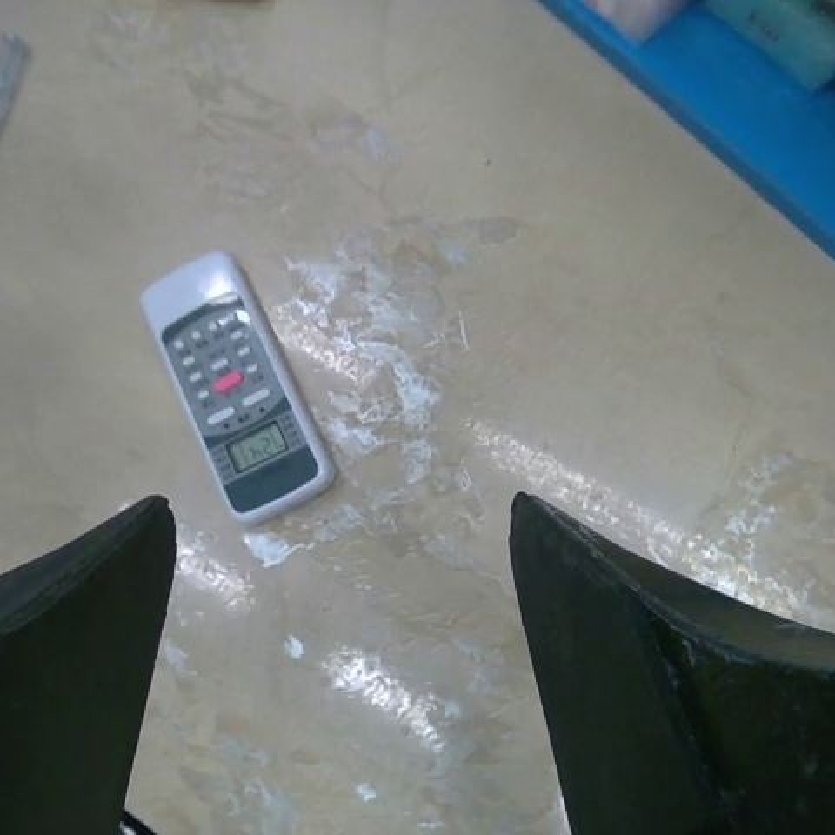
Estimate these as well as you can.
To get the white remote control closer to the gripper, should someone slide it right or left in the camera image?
right

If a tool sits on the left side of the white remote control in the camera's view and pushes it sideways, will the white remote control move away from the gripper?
no

